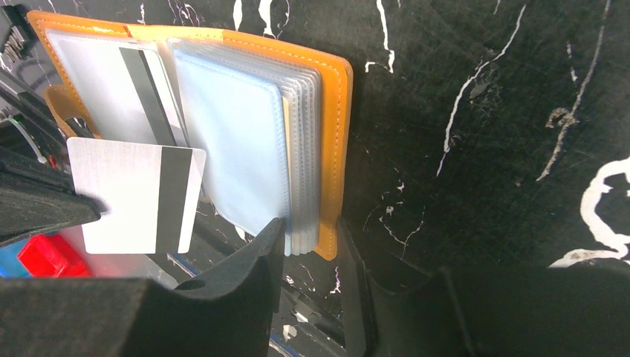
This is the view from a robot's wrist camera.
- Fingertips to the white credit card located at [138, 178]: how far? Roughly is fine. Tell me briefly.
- Estimated at 0.09 m.
